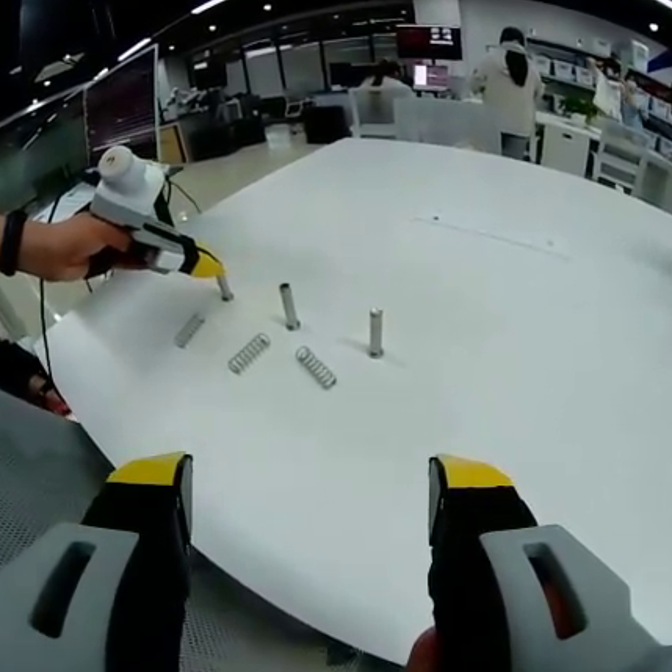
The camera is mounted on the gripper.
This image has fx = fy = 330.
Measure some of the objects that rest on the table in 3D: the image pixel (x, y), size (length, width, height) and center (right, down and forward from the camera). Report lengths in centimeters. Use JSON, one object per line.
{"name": "metal cylindrical peg", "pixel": [375, 350], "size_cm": [1.2, 0.6, 5.5], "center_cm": [3.9, 0.1, 32.3]}

